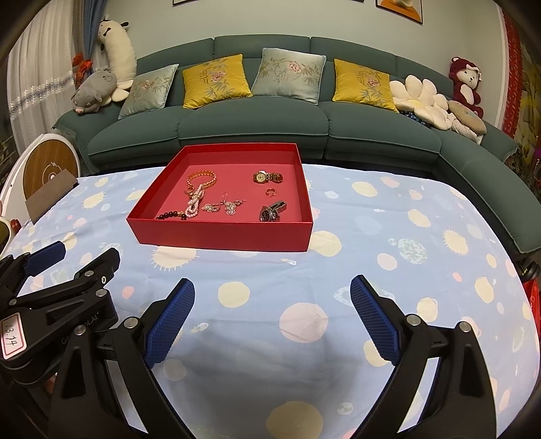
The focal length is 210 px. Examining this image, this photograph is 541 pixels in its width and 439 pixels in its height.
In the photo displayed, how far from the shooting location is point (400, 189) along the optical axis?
14.36 inches

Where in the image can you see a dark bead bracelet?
(171, 214)

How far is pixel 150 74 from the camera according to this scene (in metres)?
1.02

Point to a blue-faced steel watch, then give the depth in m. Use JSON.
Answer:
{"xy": [272, 212], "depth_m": 0.291}

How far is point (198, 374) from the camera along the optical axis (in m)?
0.14

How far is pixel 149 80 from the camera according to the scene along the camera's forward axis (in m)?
1.01

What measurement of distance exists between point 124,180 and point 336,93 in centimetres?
120.4

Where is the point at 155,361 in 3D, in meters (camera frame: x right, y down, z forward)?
(-0.042, 0.052, 0.053)

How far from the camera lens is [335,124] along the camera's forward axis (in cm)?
83.6

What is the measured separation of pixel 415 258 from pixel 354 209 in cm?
12.6

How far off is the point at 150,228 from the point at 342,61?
149.8cm

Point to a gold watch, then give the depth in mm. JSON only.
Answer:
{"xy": [267, 177], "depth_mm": 372}

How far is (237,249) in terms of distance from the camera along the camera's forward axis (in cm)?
25.2

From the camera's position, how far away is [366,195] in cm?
34.9

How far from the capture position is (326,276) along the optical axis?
22.6 cm

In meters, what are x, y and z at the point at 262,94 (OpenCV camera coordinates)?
(-0.052, -0.760, 1.102)

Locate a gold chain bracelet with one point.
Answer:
(203, 177)

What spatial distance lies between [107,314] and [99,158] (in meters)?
1.31

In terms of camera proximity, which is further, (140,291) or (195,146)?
(195,146)

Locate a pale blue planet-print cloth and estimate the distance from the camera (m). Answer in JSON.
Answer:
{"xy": [389, 236], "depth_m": 0.271}

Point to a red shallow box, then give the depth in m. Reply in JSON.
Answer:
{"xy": [220, 235], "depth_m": 0.237}

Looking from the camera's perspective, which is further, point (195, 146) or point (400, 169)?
point (400, 169)

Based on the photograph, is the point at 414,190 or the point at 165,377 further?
the point at 414,190
